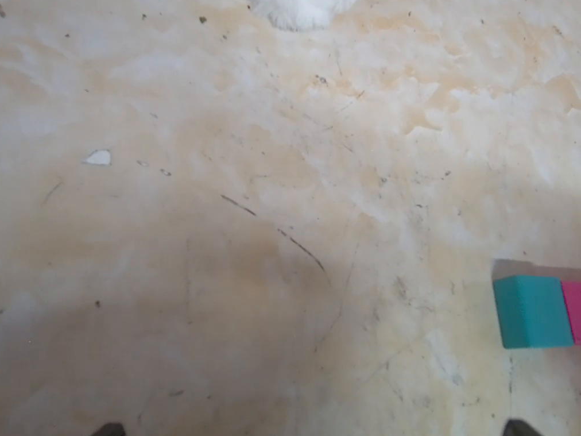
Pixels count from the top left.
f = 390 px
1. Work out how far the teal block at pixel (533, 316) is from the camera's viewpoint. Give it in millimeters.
Close to 172 mm.
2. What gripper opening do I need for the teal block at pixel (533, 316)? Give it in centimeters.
Just about 3.2 cm.
